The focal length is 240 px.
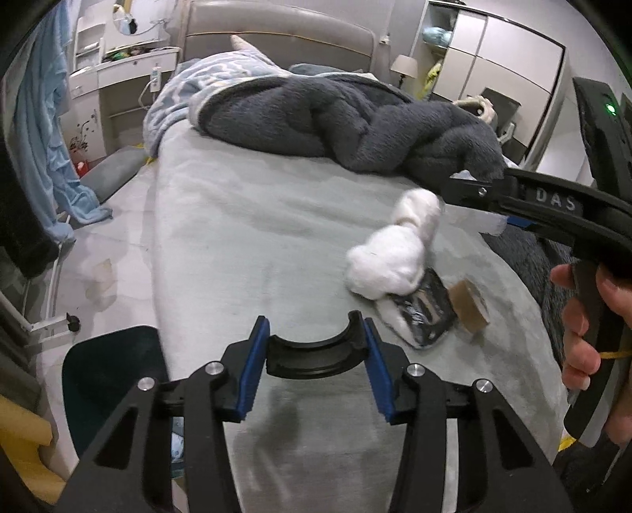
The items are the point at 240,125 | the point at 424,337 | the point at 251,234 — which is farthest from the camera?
the point at 240,125

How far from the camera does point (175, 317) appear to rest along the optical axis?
173 millimetres

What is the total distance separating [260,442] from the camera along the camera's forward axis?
4.46 inches

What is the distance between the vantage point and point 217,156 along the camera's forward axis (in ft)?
1.079

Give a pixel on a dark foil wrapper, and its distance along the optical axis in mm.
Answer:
(425, 312), 169 mm

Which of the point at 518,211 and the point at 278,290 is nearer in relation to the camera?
the point at 518,211

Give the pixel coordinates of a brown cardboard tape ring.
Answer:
[470,306]

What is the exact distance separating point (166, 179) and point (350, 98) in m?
0.318

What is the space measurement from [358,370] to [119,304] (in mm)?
738

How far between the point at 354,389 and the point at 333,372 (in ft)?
0.161

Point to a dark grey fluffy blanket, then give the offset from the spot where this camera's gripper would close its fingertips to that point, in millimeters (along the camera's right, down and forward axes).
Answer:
(356,122), offset (67, -256, 206)

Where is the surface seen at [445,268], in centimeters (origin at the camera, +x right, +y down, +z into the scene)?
(14.7, 0.7, 24.5)

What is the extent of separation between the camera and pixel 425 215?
0.194 metres

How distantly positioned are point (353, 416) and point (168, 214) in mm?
278

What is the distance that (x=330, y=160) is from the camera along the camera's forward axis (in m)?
0.383

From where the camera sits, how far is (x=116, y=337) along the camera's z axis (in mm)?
263

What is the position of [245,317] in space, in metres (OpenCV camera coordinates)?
(-0.050, 0.040, 0.169)

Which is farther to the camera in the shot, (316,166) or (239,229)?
(316,166)

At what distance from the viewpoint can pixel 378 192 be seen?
324 millimetres

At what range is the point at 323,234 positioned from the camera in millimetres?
239
